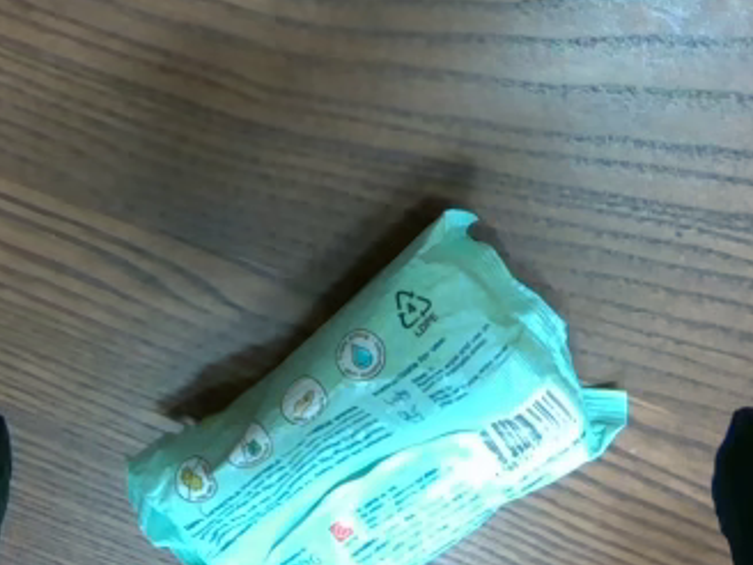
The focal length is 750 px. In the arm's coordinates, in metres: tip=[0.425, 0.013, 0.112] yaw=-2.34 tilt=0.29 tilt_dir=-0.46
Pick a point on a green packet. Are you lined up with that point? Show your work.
Green packet: at (423, 414)
Spot straight below the gripper: (388, 223)
Error right in the image ≈ 0.011 m
Error up in the image ≈ -0.044 m
Image right, in the arm's axes = (cos(yaw), sin(yaw)) = (cos(-2.34), sin(-2.34)) = (-0.696, -0.718)
Image up, in the arm's axes = (-sin(yaw), cos(yaw)) = (0.718, -0.696)
Move = error right × image right + error up × image up = 0.011 × (-0.696, -0.718) + (-0.044) × (0.718, -0.696) = (-0.039, 0.023) m
New position = tip + move = (0.425, 0.013) + (-0.039, 0.023) = (0.386, 0.036) m
Distance to move = √((-0.039)² + 0.023²) = 0.045 m
Lined up (within 0.02 m)? 0.045 ≥ 0.02, so no
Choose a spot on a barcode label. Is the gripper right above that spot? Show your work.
Barcode label: at (540, 430)
Spot straight below the gripper: (388, 223)
Error right in the image ≈ 0.042 m
Error up in the image ≈ -0.049 m
Image right, in the arm's axes = (cos(yaw), sin(yaw)) = (cos(-2.34), sin(-2.34)) = (-0.696, -0.718)
Image up, in the arm's axes = (-sin(yaw), cos(yaw)) = (0.718, -0.696)
Move = error right × image right + error up × image up = 0.042 × (-0.696, -0.718) + (-0.049) × (0.718, -0.696) = (-0.064, 0.004) m
New position = tip + move = (0.425, 0.013) + (-0.064, 0.004) = (0.361, 0.017) m
Distance to move = √((-0.064)² + 0.004²) = 0.064 m
Lined up (within 0.02 m)? 0.064 ≥ 0.02, so no
